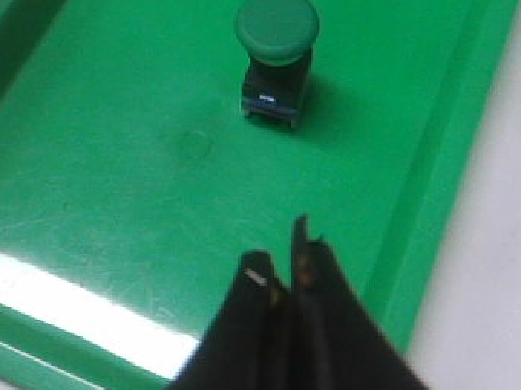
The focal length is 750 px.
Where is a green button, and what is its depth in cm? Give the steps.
Position in the image: (276, 23)
Opposite edges: (247, 48), (308, 2)
Size in the image = sqrt((308 - 247)^2 + (48 - 2)^2) = 76 px
Physical size ≈ 3.6 cm
Distance = focal length * physical size / size in the image = 750 * 3.6 / 76 = 35.5 cm
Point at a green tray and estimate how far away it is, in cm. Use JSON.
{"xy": [52, 217], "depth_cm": 37.0}
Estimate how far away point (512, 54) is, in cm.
41.9
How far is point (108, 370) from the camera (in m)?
0.33
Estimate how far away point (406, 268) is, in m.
0.33
